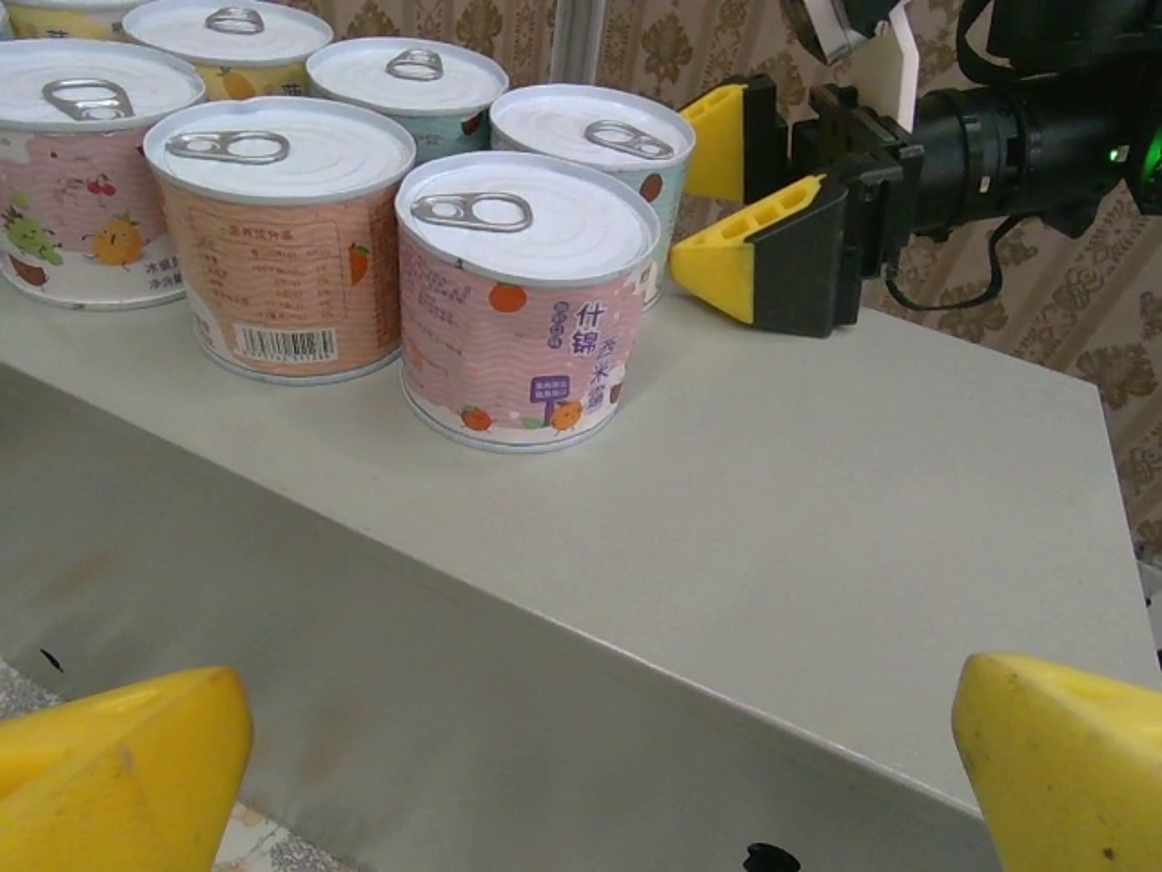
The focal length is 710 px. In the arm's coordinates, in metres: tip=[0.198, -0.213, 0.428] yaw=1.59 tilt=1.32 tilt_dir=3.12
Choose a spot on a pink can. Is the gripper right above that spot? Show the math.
Pink can: at (86, 244)
Where the gripper would land: (555, 868)
Gap right in the image ≈ -0.157 m
Gap up in the image ≈ 0.159 m
Image right, in the arm's axes = (cos(yaw), sin(yaw)) = (cos(1.59), sin(1.59)) = (-0.019, 1.000)
Image up, in the arm's axes = (-sin(yaw), cos(yaw)) = (-1.000, -0.019)
Move = gap right × image right + gap up × image up = -0.157 × (-0.019, 1.000) + 0.159 × (-1.000, -0.019) = (-0.156, -0.160) m
Target = tip + move = (0.198, -0.213) + (-0.156, -0.160) = (0.042, -0.373) m
Length of the move = √((-0.156)² + (-0.160)²) = 0.223 m
Lined up (within 0.02 m)? 0.223 ≥ 0.02, so no
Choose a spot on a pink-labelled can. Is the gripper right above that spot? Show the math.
Pink-labelled can: at (527, 249)
Where the gripper would land: (555, 868)
Gap right in the image ≈ -0.018 m
Gap up in the image ≈ 0.126 m
Image right, in the arm's axes = (cos(yaw), sin(yaw)) = (cos(1.59), sin(1.59)) = (-0.019, 1.000)
Image up, in the arm's axes = (-sin(yaw), cos(yaw)) = (-1.000, -0.019)
Move = gap right × image right + gap up × image up = -0.018 × (-0.019, 1.000) + 0.126 × (-1.000, -0.019) = (-0.126, -0.020) m
Target = tip + move = (0.198, -0.213) + (-0.126, -0.020) = (0.072, -0.233) m
Length of the move = √((-0.126)² + (-0.020)²) = 0.128 m
Lined up (within 0.02 m)? 0.128 ≥ 0.02, so no
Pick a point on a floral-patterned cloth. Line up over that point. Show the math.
Floral-patterned cloth: at (256, 845)
Where the gripper would land: (555, 868)
Gap right in the image ≈ -0.156 m
Gap up in the image ≈ 0.116 m
Image right, in the arm's axes = (cos(yaw), sin(yaw)) = (cos(1.59), sin(1.59)) = (-0.019, 1.000)
Image up, in the arm's axes = (-sin(yaw), cos(yaw)) = (-1.000, -0.019)
Move = gap right × image right + gap up × image up = -0.156 × (-0.019, 1.000) + 0.116 × (-1.000, -0.019) = (-0.113, -0.158) m
Target = tip + move = (0.198, -0.213) + (-0.113, -0.158) = (0.085, -0.371) m
Length of the move = √((-0.113)² + (-0.158)²) = 0.194 m
Lined up already (within 0.02 m)? 0.194 ≥ 0.02, so no
